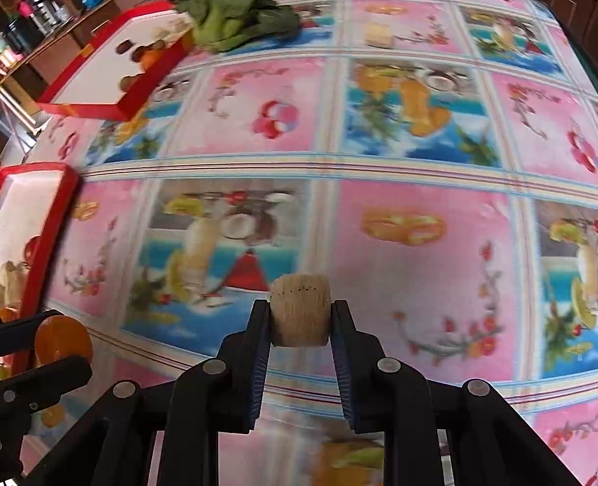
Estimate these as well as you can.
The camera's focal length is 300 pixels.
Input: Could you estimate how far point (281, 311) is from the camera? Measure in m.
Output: Roughly 0.11 m from the viewpoint.
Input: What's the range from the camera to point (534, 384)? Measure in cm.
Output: About 13 cm from the camera.
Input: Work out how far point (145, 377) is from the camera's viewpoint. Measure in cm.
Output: Close to 17 cm.
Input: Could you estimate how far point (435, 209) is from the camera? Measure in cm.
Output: Around 18 cm.
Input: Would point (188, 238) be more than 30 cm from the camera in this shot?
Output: nope
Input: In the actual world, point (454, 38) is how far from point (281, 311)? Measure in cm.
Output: Just about 34 cm.
